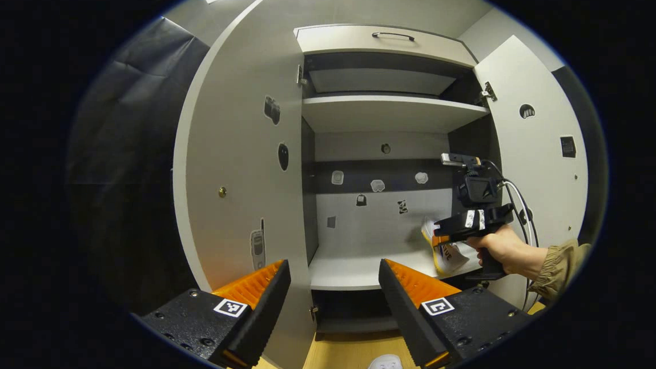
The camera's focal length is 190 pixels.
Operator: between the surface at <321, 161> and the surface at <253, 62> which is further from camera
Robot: the surface at <321, 161>
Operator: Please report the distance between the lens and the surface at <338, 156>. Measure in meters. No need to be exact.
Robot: roughly 0.58 metres
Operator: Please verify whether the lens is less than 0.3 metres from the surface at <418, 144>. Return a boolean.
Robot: false
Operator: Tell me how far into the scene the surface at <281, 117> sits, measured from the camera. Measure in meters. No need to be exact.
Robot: roughly 0.23 metres
